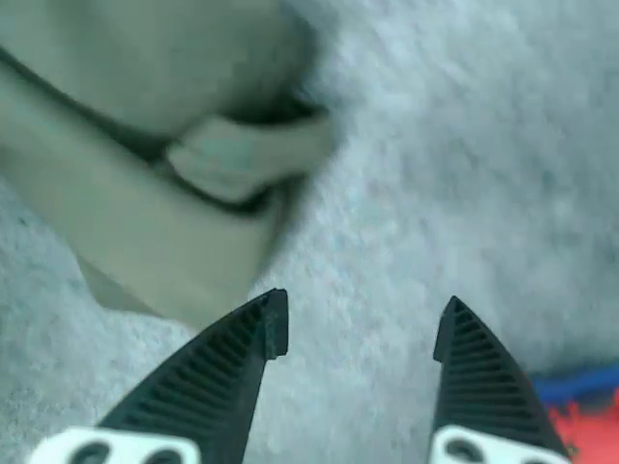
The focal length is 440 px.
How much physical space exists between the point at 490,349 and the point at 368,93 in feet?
0.364

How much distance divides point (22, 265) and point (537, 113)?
0.240 meters

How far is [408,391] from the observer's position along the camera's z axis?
0.239m

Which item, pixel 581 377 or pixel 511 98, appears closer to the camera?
pixel 511 98

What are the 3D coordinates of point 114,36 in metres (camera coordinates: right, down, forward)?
(-0.073, -0.073, 0.167)

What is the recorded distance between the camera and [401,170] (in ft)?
0.614

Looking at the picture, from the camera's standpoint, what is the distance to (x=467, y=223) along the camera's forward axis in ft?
0.644

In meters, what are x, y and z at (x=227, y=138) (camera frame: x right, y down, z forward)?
(-0.031, -0.035, 0.171)

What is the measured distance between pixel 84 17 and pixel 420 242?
164 millimetres

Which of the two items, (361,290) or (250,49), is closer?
(250,49)

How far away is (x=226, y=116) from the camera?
0.177 metres

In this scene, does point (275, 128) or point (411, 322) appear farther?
point (411, 322)

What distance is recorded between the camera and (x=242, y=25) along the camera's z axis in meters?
0.163

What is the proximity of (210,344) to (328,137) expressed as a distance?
0.105 metres

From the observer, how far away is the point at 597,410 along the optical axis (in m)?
0.209

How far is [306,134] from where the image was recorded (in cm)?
17.7

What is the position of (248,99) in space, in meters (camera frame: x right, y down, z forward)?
(-0.023, -0.052, 0.175)

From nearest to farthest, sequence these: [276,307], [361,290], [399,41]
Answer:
[276,307], [399,41], [361,290]

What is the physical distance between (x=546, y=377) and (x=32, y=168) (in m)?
0.265

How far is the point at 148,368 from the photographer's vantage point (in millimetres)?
238

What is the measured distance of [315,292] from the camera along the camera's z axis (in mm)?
215

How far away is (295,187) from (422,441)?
17.0 cm

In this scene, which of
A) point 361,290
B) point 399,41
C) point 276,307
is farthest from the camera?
point 361,290
